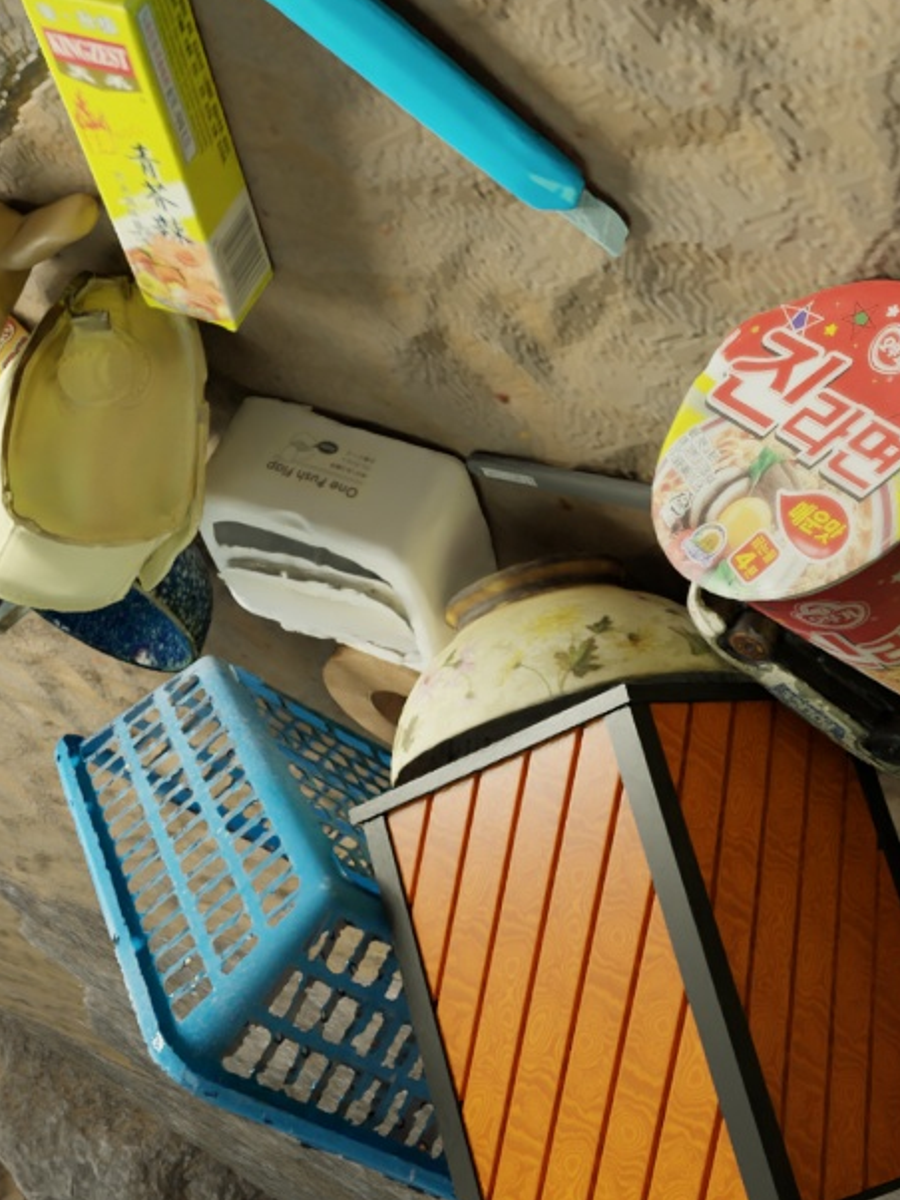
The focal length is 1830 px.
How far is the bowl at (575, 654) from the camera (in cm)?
69.0
